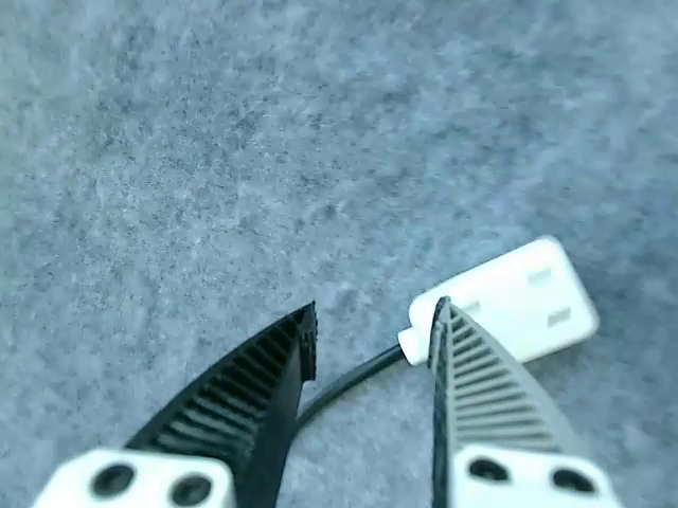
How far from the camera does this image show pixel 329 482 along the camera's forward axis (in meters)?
0.18

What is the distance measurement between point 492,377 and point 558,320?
0.06 m

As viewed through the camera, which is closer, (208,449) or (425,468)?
(208,449)

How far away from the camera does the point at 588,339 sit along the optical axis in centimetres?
15.6

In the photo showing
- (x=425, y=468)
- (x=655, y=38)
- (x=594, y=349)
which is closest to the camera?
(x=655, y=38)

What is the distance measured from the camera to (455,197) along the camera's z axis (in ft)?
0.49

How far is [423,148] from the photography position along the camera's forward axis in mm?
146

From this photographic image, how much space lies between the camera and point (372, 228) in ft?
0.51

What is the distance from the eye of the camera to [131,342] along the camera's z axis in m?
0.18

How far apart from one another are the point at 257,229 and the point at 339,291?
0.114ft

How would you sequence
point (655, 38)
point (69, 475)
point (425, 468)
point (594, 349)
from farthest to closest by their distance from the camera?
point (425, 468), point (594, 349), point (655, 38), point (69, 475)

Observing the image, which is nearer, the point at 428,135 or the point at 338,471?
the point at 428,135

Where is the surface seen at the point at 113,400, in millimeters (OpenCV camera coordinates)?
(-87, 57, 187)

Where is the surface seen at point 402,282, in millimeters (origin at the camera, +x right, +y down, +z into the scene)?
(21, 9, 159)

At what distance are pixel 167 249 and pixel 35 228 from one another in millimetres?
49

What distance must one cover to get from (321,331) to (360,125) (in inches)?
2.80

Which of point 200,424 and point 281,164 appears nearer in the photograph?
point 200,424

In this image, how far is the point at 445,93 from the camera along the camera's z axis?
0.14 metres

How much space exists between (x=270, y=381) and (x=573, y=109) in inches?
4.42

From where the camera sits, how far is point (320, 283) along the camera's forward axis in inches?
6.40

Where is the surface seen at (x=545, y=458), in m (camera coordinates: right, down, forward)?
(0.033, 0.033, 0.077)

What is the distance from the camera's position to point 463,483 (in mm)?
71

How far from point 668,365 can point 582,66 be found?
0.10 meters
